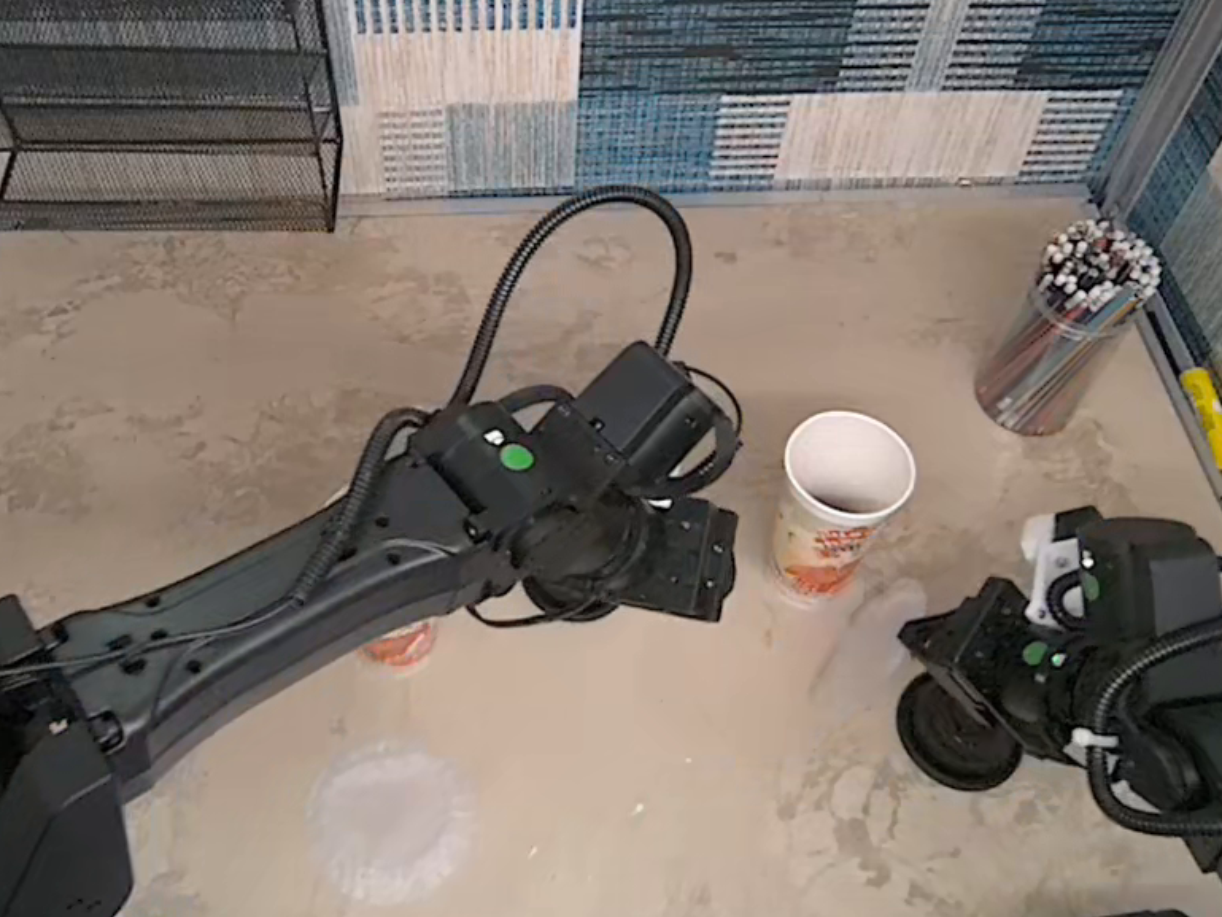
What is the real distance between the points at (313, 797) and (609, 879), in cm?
21.5
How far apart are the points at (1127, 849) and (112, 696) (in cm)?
73.9
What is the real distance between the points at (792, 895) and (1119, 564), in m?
0.351
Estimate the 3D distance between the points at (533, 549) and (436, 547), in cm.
5.3
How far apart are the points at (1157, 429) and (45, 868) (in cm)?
98.7
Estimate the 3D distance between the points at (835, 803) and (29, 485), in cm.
69.7
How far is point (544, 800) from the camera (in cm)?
85.8
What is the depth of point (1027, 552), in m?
0.772
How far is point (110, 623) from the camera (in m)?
0.473
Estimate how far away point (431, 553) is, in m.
0.517
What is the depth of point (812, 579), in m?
0.909
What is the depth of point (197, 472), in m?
1.042
